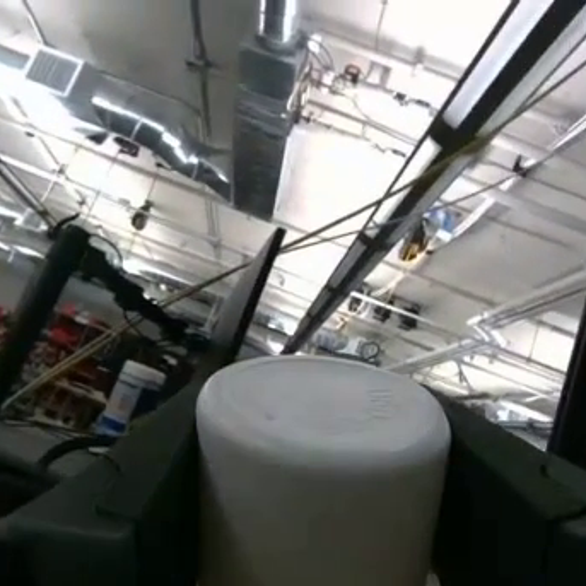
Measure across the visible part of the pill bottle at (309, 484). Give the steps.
Real size ≈ 3.5 cm
Opposite edges: (200, 484), (442, 486)
Size in pixels = √((442 - 200)² + (486 - 484)²) = 242 px
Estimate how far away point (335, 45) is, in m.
2.55
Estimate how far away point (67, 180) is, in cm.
485.9
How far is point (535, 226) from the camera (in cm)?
319.4
